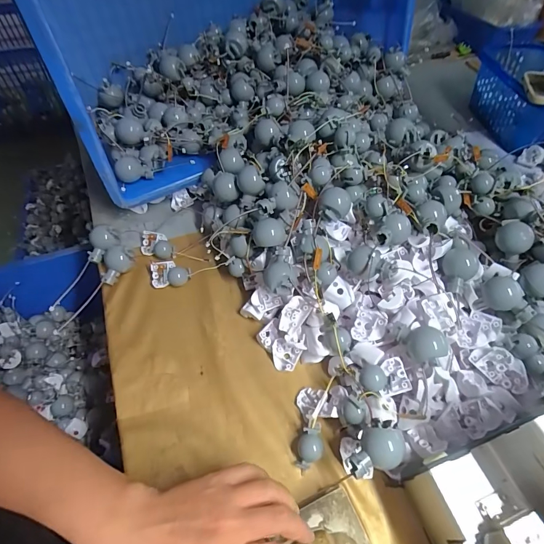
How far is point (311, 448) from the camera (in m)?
0.336
